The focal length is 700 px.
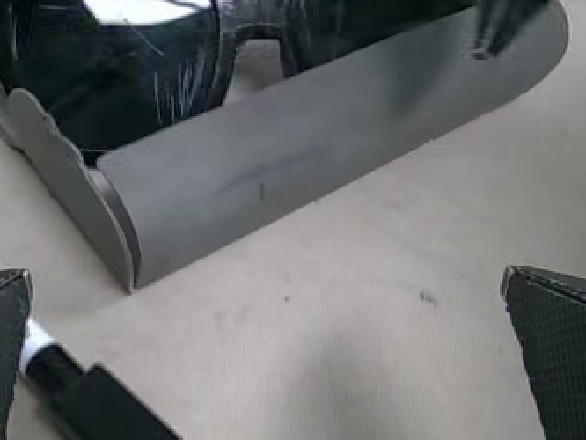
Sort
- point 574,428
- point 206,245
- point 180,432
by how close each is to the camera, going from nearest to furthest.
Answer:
point 574,428, point 180,432, point 206,245

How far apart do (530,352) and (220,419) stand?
0.066 m

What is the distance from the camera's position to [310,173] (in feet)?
0.577

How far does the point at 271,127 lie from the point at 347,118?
2.2 centimetres

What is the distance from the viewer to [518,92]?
227mm

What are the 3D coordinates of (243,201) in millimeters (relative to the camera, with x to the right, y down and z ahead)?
(-12, -4, 164)

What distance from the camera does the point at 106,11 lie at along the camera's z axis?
176 mm

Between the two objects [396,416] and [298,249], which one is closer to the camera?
[396,416]

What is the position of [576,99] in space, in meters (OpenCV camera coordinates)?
(0.093, -0.040, 0.241)

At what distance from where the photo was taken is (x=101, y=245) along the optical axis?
0.528 ft

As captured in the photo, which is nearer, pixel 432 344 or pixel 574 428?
pixel 574 428

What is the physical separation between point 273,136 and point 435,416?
7.2 centimetres

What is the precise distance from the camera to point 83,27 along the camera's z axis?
174 mm

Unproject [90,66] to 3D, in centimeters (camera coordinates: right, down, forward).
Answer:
(-5.1, -3.9, 17.2)

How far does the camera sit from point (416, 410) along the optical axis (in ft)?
0.483

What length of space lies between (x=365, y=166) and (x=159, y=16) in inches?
2.68

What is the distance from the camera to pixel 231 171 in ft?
0.526

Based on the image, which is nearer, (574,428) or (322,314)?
(574,428)

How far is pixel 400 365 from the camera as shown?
0.154m

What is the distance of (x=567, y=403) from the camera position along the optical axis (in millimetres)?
90

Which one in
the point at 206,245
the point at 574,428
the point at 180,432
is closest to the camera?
the point at 574,428

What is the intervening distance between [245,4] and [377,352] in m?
0.099

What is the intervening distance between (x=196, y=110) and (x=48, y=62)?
0.039 metres
